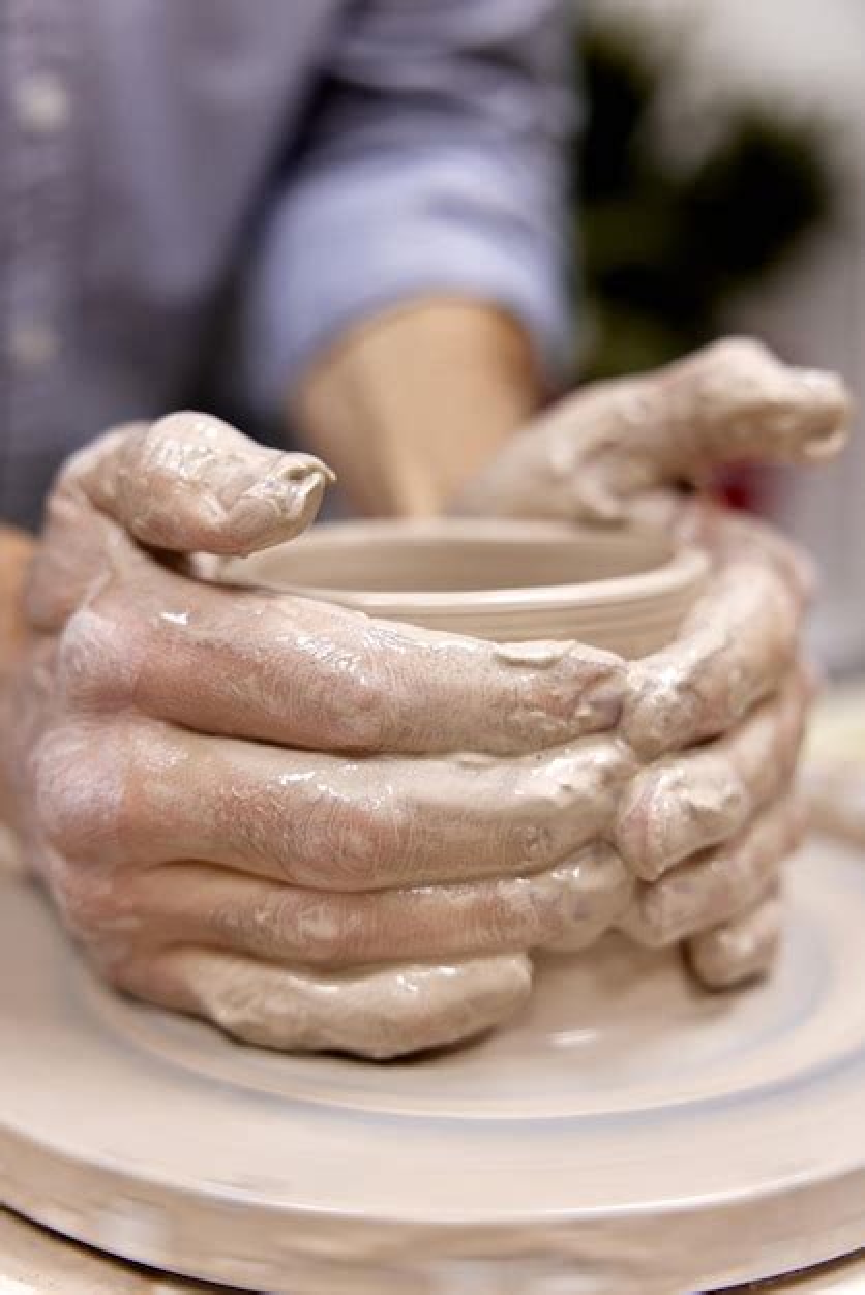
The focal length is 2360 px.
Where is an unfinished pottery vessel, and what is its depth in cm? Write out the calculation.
Position in the image: (495, 580)
Opposite edges: (230, 559), (698, 592)
Size in the image = sqrt((698 - 230)^2 + (592 - 559)^2) = 469 px
True size: about 9.5 cm
Distance from the camera = focal length * true size / size in the image = 2360 * 9.5 / 469 = 47.8 cm
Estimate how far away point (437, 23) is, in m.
0.690
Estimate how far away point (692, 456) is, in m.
0.499
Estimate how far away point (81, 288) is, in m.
0.649
